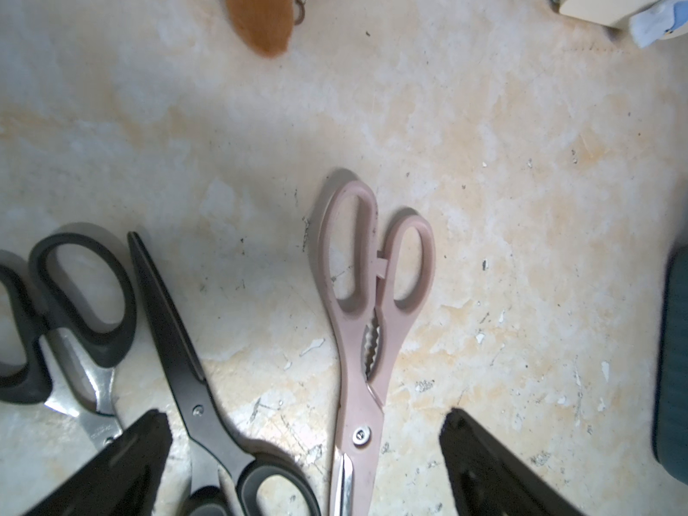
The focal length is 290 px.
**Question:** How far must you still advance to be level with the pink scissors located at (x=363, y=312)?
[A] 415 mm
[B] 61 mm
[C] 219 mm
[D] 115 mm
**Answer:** [B]

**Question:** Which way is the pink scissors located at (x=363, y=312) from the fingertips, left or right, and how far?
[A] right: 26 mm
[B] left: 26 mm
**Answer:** [A]

